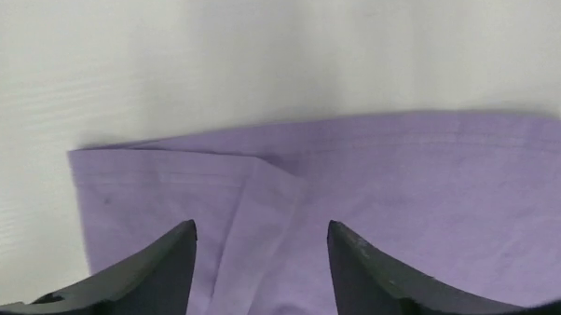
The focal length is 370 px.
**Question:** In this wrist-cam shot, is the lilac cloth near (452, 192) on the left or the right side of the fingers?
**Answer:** Right

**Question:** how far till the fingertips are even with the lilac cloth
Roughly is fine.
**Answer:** 6 cm

